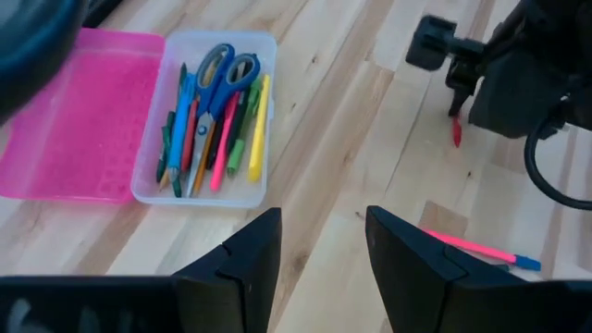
**Question:** lateral/vertical alignment correction for the pink pencil at [231, 106]
(Unit: millimeters)
**Answer:** left by 88, then up by 5

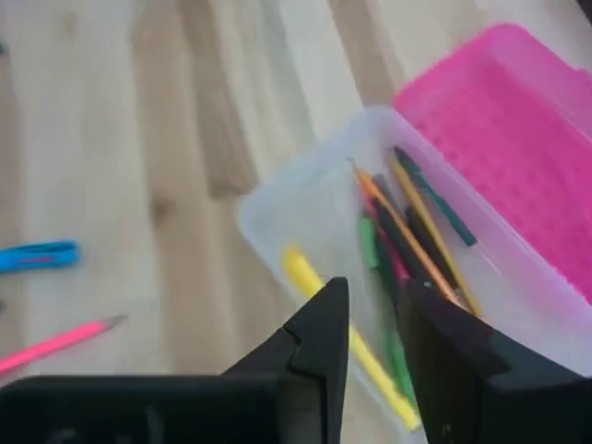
**Question:** lateral/vertical alignment correction for the pink pencil at [95, 327]
(Unit: millimeters)
**Answer:** left by 166, then down by 97

